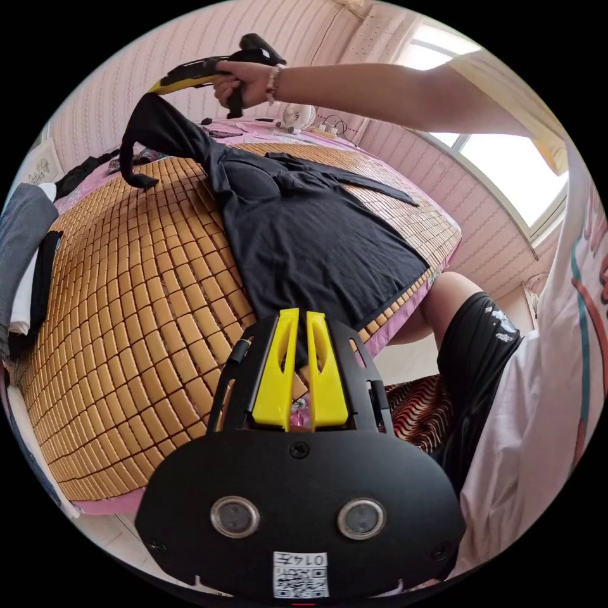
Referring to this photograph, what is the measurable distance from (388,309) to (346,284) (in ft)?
0.337

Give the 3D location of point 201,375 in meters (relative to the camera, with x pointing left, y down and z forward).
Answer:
(0.141, 0.085, 0.205)

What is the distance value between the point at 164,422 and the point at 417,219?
1030 mm

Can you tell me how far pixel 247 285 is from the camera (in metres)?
0.270

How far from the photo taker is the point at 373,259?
1.309 feet

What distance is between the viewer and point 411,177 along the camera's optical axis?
1.538 meters

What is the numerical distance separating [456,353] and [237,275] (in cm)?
51.4

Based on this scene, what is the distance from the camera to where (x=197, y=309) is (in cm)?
24.5

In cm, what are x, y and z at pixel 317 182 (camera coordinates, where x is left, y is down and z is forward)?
(-3.6, -41.3, 48.6)

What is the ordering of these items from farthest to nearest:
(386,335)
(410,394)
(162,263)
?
1. (410,394)
2. (386,335)
3. (162,263)

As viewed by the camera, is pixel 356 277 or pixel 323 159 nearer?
pixel 356 277

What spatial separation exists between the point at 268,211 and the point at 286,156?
0.418 m

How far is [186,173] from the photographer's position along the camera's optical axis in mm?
395

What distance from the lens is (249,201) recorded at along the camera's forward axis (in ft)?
1.181

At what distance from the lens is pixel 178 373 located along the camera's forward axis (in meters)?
0.195

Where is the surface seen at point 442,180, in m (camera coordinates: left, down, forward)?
(-1.508, -1.453, 1.292)

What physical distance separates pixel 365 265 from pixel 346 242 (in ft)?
0.242

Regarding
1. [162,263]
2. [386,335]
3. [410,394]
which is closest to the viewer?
[162,263]

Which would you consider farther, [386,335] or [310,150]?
[310,150]

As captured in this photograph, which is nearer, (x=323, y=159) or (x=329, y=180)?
(x=329, y=180)

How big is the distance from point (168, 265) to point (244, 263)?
14.5 cm

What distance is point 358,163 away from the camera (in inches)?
33.86

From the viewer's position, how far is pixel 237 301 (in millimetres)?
268
